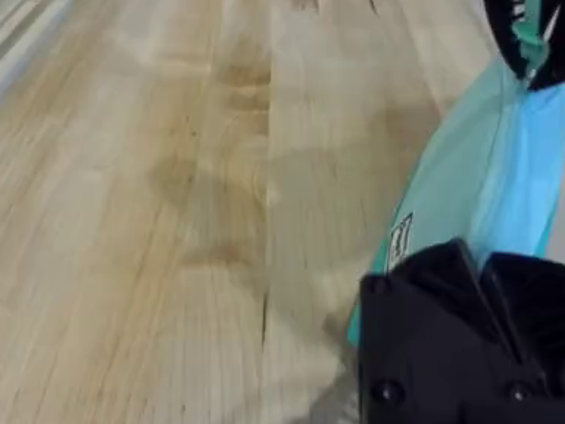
Prompt: What distance is the spot at pixel (327, 296) from the camera at?
Response: About 29.2 centimetres.

Prompt: What's the distance from my viewpoint to the spot at pixel (433, 305)?
Response: Approximately 12.7 centimetres.

Prompt: Give the depth of the spot at pixel (172, 112) relative to the camera.
Response: It's about 39.5 centimetres away.

Prompt: How far back from the lens is the spot at pixel (458, 262)?
Response: It's about 14.4 centimetres away.

Prompt: distance from camera to the spot at pixel (261, 96)?
Response: I'd estimate 42.0 centimetres.

